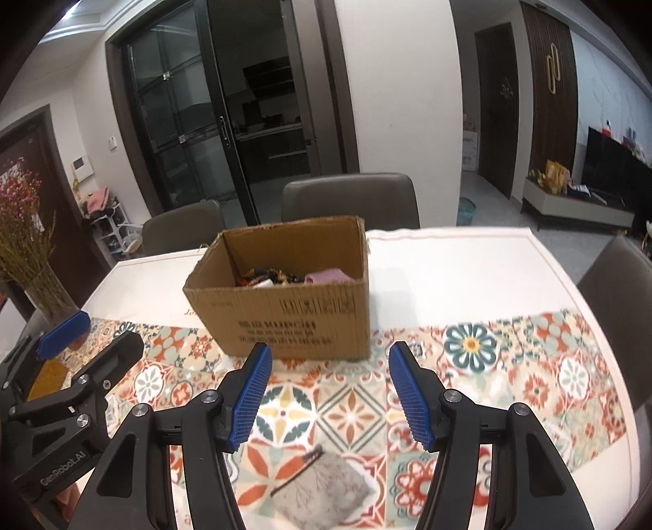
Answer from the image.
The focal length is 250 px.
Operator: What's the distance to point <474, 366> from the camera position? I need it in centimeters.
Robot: 30.3
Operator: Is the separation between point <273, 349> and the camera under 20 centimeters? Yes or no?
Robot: no
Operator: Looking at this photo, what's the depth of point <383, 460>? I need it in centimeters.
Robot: 23.4
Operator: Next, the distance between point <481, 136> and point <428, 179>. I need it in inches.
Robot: 92.8
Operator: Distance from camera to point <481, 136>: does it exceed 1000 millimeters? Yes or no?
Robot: yes
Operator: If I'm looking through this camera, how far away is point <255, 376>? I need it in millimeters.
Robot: 95
